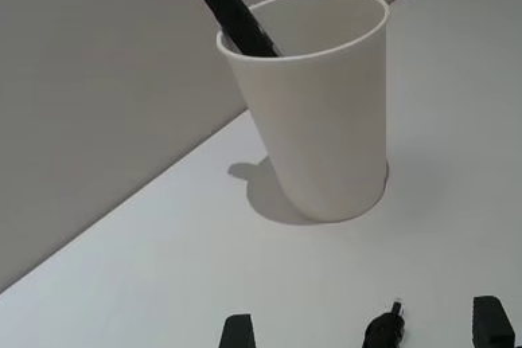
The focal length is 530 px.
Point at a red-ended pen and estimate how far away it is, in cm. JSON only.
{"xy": [234, 15], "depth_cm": 27.0}
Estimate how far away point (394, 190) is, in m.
0.329
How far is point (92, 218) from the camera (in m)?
0.344
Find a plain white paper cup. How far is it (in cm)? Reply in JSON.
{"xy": [315, 98], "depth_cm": 25.2}
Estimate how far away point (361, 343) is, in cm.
24.6
